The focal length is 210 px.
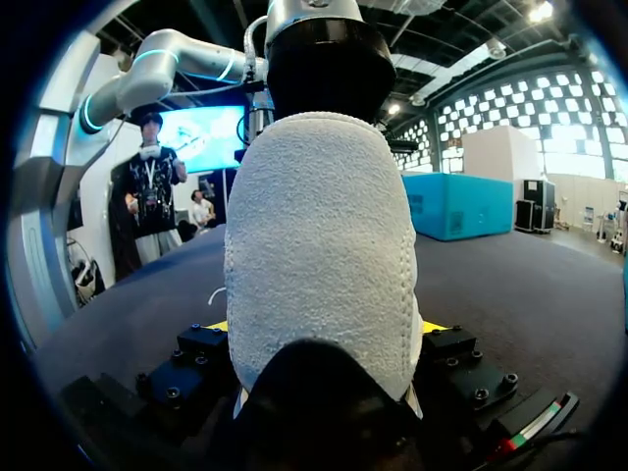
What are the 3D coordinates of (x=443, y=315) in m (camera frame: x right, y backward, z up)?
(0.102, -0.154, -0.066)

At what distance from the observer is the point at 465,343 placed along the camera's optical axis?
6.2 centimetres

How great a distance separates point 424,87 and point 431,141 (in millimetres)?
1853

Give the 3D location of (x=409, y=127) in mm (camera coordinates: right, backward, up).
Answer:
(2912, -6116, 4056)

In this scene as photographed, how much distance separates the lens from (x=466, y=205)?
0.37 meters

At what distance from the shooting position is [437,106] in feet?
16.52

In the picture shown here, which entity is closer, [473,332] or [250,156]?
[250,156]

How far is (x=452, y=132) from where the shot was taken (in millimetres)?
4758

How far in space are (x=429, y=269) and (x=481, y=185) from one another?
288mm

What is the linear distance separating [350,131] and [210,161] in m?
1.95

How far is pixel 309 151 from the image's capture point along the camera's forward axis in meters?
0.06

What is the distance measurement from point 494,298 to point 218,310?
28.6 centimetres

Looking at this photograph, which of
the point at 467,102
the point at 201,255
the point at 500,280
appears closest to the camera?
the point at 500,280

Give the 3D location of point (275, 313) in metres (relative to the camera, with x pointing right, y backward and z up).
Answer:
(-0.014, -0.052, -0.019)

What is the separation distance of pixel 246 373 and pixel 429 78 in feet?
22.76

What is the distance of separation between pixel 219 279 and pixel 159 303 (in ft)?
0.32

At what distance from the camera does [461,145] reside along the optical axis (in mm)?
4558

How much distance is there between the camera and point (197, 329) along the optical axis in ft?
0.26

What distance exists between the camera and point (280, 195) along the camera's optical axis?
0.06 metres

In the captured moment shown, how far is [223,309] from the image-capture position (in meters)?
0.18

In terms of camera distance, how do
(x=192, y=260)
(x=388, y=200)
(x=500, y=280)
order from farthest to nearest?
(x=192, y=260)
(x=500, y=280)
(x=388, y=200)

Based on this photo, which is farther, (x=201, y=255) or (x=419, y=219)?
(x=419, y=219)

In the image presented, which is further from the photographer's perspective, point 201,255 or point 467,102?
point 467,102
